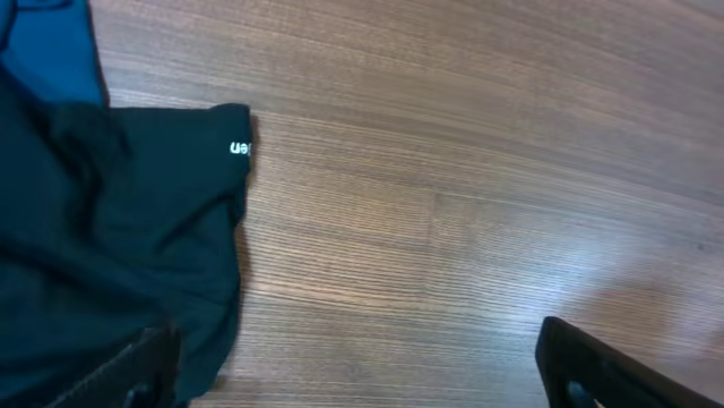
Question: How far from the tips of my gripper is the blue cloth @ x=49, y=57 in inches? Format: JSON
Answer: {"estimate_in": 11.1}

